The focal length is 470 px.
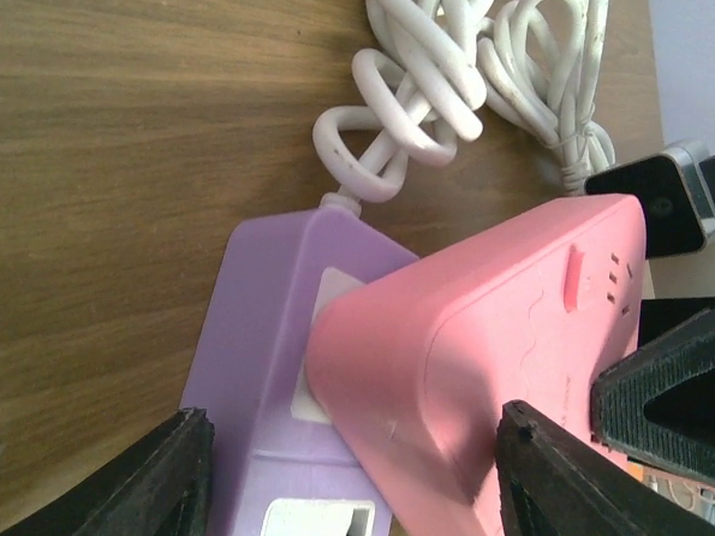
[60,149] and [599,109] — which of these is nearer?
[60,149]

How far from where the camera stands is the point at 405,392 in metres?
0.084

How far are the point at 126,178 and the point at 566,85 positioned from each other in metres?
0.207

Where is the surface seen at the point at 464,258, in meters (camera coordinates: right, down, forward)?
(0.026, -0.002, 0.116)

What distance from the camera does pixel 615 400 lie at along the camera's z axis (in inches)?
5.16

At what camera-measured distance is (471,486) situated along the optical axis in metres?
0.091

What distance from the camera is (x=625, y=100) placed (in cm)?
41.8

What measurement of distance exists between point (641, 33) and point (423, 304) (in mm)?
528

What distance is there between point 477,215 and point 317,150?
0.105m

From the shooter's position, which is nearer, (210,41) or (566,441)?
(566,441)

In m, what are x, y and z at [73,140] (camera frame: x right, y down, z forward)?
(-0.059, -0.027, 0.096)

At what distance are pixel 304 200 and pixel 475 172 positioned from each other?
105 millimetres

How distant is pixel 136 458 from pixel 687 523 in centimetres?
7.5

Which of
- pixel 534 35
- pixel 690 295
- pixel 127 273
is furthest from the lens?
pixel 534 35

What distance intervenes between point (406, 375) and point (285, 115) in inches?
3.48

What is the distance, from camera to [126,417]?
10.2 centimetres

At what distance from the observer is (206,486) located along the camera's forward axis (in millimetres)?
89

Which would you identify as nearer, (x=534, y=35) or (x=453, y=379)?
(x=453, y=379)

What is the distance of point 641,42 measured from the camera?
18.55 inches

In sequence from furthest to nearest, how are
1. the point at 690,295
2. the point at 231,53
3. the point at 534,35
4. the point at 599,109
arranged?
the point at 599,109 → the point at 534,35 → the point at 690,295 → the point at 231,53

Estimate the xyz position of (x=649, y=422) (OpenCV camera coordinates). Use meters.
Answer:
(0.082, 0.044, 0.134)

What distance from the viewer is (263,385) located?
0.094 m

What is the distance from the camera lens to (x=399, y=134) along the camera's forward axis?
136 millimetres
